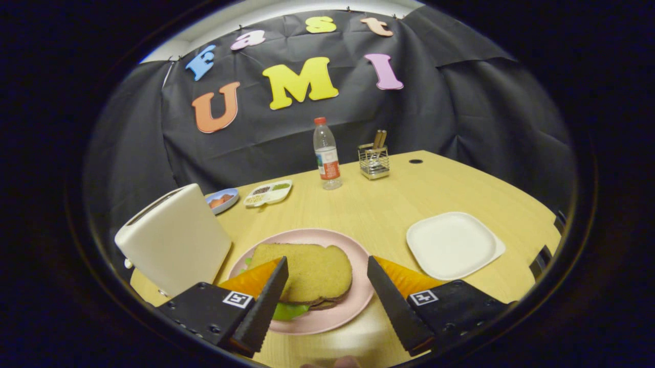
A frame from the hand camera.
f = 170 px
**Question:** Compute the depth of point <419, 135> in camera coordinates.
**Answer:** 33.1 inches from the camera.

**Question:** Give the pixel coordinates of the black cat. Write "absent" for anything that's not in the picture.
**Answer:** absent

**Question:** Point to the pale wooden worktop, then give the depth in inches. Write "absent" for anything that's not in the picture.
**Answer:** <389, 204>, 14.1 inches

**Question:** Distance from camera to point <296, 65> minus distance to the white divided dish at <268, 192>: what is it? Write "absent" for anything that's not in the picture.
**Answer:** Roughly 3.9 inches farther from the camera.

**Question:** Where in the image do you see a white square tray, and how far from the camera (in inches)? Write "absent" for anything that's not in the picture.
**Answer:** <453, 245>, 7.3 inches

